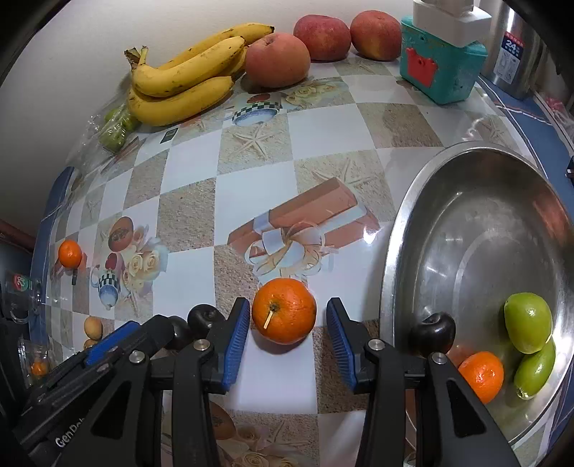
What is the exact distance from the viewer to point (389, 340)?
0.294 feet

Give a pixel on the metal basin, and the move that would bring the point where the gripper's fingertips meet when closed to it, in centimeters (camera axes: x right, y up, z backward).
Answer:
[390,273], offset (5.0, 2.4, 3.1)

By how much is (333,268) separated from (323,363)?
6.1cm

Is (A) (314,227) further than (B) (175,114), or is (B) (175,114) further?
(B) (175,114)

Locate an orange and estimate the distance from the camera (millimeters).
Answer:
(283,310), 108 millimeters

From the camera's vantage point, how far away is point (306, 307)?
0.364 ft

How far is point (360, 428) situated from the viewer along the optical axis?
0.102 m

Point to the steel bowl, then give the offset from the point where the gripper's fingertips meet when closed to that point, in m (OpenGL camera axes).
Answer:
[466,223], offset (0.132, 0.054, 0.009)

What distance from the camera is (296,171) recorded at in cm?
16.0

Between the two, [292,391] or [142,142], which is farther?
[142,142]

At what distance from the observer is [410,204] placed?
104 millimetres

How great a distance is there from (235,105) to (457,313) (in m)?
0.282

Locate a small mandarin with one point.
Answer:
(481, 375)

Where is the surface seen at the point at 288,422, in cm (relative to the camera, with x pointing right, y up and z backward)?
(0.2, -11.7, -11.3)

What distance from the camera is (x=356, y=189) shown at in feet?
0.479

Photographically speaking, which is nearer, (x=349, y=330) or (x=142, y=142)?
(x=349, y=330)

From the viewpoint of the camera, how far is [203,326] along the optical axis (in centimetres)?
12.5

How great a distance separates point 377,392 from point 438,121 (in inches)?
8.85

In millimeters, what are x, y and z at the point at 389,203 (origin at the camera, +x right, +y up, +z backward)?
(72, 30, -138)

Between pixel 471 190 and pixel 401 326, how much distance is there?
0.387 ft

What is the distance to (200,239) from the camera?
0.537 ft
